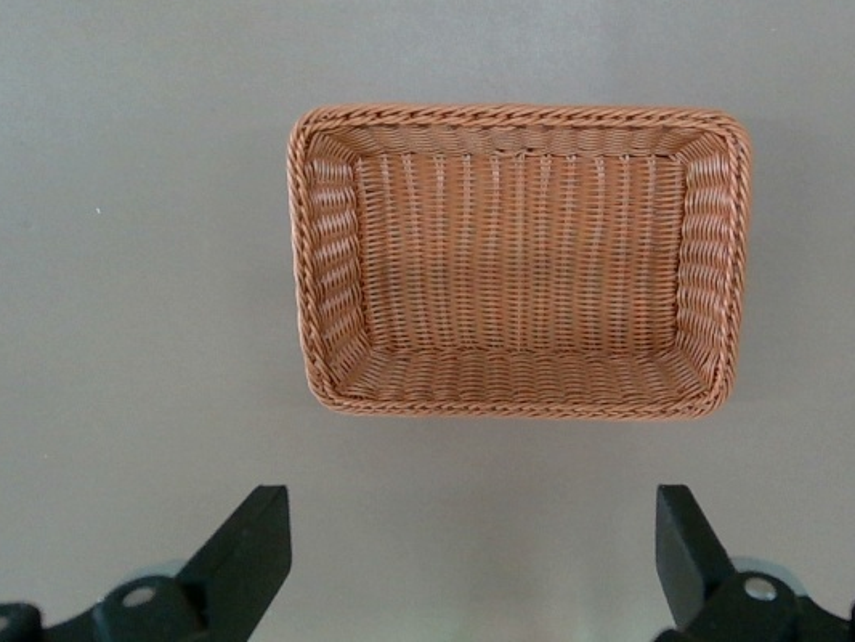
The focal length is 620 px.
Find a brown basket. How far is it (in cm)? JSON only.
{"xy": [502, 257], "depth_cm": 53.1}
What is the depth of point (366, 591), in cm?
60.9
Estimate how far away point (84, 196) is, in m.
0.529
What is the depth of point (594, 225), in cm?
52.4
